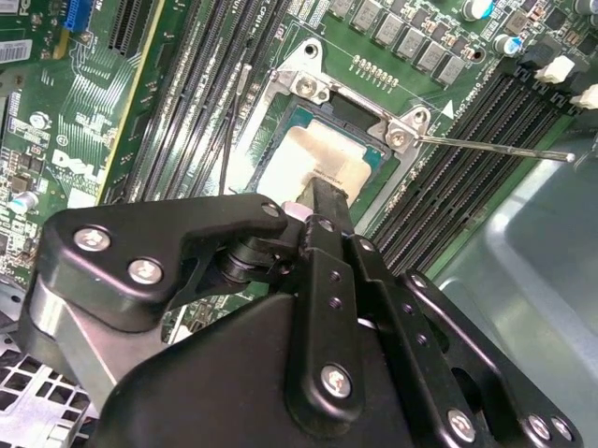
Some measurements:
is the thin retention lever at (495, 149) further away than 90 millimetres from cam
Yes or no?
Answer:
yes
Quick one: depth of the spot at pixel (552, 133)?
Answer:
It's roughly 17.0 centimetres from the lens.
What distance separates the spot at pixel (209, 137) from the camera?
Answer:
About 17.0 centimetres.
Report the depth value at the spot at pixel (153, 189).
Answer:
Its depth is about 18.1 centimetres.
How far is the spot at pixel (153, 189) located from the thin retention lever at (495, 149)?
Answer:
They're about 14.9 centimetres apart.
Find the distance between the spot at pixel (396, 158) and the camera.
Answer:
Close to 17.5 centimetres.
